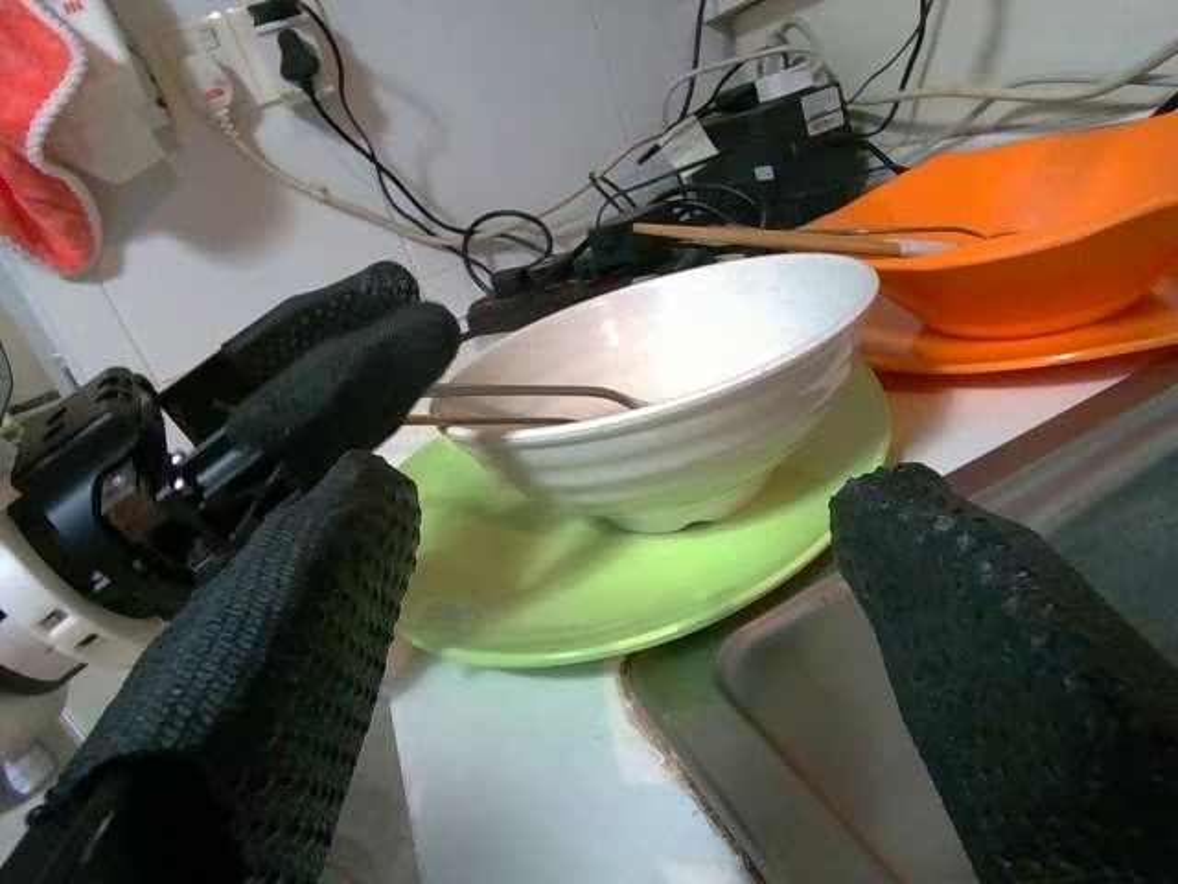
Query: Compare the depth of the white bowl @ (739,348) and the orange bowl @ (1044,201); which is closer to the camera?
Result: Closer: the white bowl
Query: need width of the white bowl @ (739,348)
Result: Looks like 11.9 cm.
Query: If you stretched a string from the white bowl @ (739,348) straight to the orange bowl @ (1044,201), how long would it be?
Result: Around 19.7 cm, point to point.
